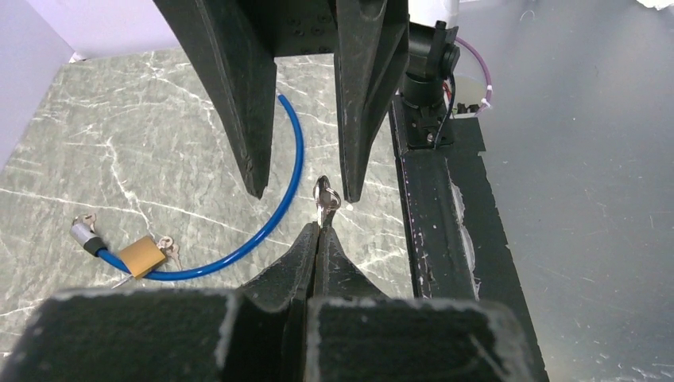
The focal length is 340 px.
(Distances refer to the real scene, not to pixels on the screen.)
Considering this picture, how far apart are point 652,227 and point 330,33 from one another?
0.489m

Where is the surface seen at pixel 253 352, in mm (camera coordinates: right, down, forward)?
(-11, 21, 44)

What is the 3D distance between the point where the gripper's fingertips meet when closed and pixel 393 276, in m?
0.311

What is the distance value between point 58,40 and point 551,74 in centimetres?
101.0

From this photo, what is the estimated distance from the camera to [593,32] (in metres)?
0.603

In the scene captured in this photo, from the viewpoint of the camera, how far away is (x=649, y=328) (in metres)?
0.370

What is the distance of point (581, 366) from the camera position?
36.1 cm

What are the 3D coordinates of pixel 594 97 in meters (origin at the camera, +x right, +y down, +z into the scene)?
(0.406, -0.150, 0.533)

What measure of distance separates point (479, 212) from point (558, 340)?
169mm

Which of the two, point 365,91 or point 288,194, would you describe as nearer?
point 365,91

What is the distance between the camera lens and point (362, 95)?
12.8cm

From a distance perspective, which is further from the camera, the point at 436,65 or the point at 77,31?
the point at 77,31

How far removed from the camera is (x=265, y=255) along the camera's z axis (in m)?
0.473

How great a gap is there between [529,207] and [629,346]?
0.181m

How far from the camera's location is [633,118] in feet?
1.659

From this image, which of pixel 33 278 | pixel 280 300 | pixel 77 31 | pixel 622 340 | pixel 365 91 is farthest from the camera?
pixel 77 31

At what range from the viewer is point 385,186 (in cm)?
50.3

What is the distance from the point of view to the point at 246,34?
0.148m

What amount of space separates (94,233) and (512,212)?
0.615 m

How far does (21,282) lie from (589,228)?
79.4cm

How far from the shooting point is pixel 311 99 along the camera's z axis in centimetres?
60.9

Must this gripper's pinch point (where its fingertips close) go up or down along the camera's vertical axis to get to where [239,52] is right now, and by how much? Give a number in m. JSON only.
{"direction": "up", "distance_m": 0.076}

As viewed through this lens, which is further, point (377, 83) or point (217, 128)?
point (217, 128)

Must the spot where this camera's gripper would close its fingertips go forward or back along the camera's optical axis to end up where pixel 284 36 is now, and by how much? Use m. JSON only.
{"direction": "forward", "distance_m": 0.019}

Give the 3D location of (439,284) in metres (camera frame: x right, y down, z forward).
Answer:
(0.128, 0.113, 0.423)

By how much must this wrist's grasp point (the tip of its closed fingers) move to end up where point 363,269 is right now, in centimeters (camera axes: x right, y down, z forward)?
(4.2, 8.1, 29.7)

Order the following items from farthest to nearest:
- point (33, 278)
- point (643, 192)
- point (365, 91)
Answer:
point (33, 278) → point (643, 192) → point (365, 91)
